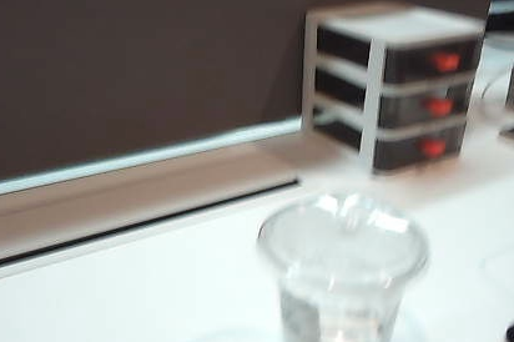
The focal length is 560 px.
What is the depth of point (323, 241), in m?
0.316
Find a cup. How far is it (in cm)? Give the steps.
Location: (343, 252)
Endpoints: (281, 309), (410, 279)
Size in pixels = sqrt((410 - 281)^2 + (309 - 279)^2) = 132 px
True size: about 7.4 cm
Depth = focal length * true size / size in pixels = 560 * 7.4 / 132 = 31.4 cm
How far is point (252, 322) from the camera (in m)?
0.411
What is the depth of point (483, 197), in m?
0.583
